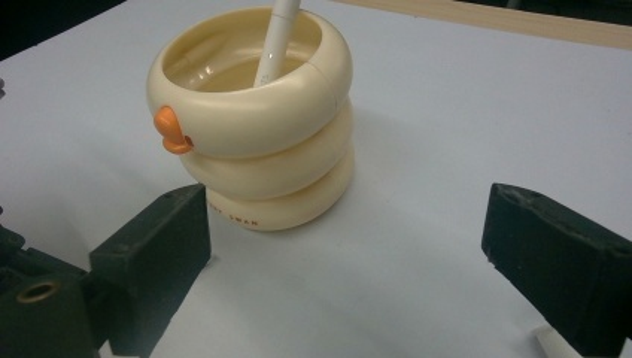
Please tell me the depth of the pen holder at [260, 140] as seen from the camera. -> About 13.5 cm
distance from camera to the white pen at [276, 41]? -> About 16.5 cm
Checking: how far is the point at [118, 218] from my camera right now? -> About 21.7 cm
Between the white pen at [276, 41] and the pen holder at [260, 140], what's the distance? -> About 6.2 cm
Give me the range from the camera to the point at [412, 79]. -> About 27.6 cm
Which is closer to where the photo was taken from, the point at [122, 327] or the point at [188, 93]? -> The point at [122, 327]
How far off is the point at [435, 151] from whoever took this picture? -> About 22.3 cm
